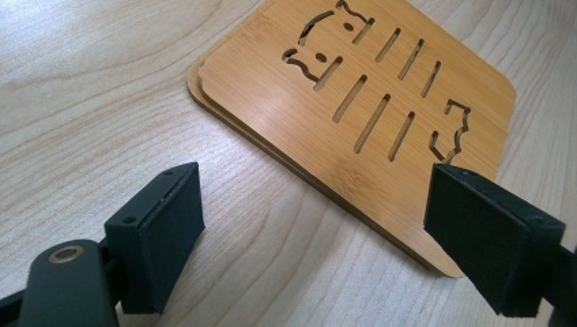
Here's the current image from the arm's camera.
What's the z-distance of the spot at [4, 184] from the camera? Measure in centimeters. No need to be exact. Approx. 9 centimetres.
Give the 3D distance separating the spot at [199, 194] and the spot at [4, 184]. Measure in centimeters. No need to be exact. Approx. 6 centimetres.
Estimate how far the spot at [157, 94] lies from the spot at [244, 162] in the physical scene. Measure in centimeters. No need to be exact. Approx. 4 centimetres.
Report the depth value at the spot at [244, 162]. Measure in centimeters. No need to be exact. Approx. 12 centimetres.
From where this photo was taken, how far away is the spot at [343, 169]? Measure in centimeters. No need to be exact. Approx. 12 centimetres.
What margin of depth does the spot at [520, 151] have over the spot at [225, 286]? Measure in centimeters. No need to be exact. Approx. 7 centimetres.
